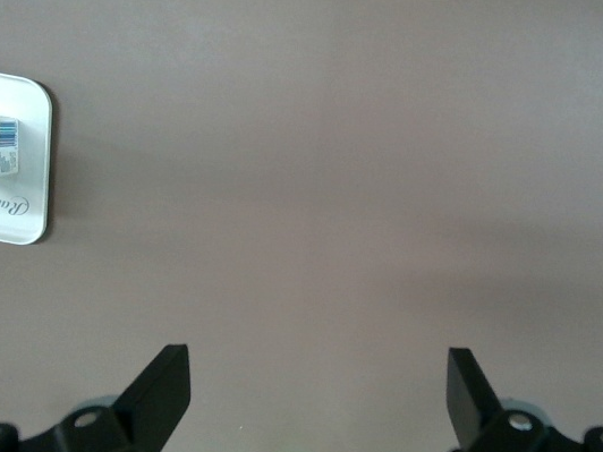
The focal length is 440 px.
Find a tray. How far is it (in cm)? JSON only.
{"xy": [31, 224], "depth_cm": 57.9}
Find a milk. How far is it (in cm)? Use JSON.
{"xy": [1, 147], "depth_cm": 54.0}
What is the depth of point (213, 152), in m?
0.565
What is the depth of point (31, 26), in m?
0.536
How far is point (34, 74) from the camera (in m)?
0.547
